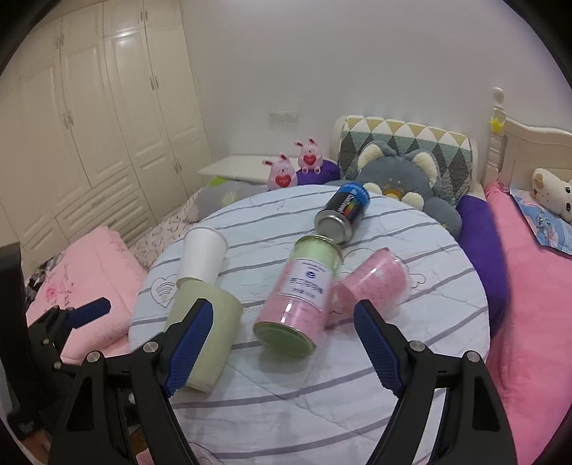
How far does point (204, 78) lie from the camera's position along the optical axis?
1.428 m

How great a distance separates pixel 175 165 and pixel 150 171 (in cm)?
25.1

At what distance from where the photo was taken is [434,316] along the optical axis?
0.215m

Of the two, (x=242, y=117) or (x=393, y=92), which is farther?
(x=242, y=117)

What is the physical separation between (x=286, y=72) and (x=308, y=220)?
4.024ft

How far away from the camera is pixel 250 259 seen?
1.144 ft

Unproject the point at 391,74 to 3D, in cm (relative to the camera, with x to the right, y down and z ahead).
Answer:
(54.5, -85.5, 75.8)

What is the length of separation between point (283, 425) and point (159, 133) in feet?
6.692

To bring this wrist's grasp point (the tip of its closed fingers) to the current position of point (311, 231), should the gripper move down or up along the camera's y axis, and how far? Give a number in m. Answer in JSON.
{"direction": "up", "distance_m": 0.060}

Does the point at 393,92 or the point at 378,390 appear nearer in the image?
the point at 378,390

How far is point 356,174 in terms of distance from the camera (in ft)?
2.999

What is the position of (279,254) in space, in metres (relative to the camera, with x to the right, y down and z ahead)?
(-0.006, 0.014, 0.350)

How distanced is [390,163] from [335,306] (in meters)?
0.766

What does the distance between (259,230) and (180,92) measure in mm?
1921

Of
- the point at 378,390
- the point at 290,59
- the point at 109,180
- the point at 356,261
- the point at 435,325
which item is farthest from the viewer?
the point at 109,180

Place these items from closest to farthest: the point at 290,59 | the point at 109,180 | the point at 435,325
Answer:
1. the point at 435,325
2. the point at 290,59
3. the point at 109,180

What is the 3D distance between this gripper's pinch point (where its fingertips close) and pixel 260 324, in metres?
0.082

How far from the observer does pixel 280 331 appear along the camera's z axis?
0.187 meters

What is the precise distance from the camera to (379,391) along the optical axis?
165 millimetres

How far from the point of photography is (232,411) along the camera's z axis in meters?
0.171

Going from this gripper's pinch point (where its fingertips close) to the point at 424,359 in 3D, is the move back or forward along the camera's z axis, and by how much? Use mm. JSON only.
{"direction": "back", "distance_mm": 67}

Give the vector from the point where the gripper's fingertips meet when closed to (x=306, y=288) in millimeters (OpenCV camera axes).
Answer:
(23, 6, 84)

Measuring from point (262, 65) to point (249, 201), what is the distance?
1.259 m

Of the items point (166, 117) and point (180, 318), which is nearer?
point (180, 318)

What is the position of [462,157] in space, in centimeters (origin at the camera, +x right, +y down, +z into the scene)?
(77.9, -37.8, 66.5)

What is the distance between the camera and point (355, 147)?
957mm

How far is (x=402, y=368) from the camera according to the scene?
63mm
